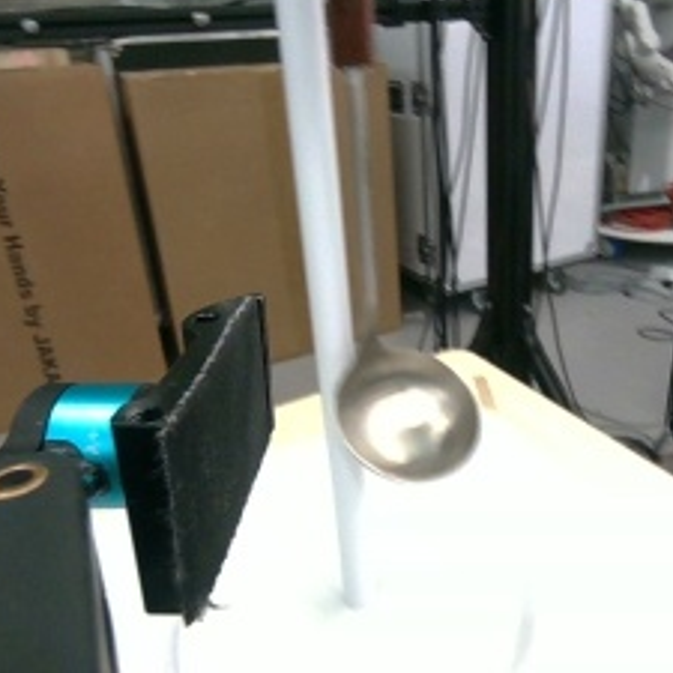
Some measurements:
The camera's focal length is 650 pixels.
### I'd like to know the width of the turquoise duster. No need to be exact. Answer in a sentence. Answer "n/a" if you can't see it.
n/a

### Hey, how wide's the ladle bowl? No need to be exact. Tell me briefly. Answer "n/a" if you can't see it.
Around 7 centimeters, I'd say.

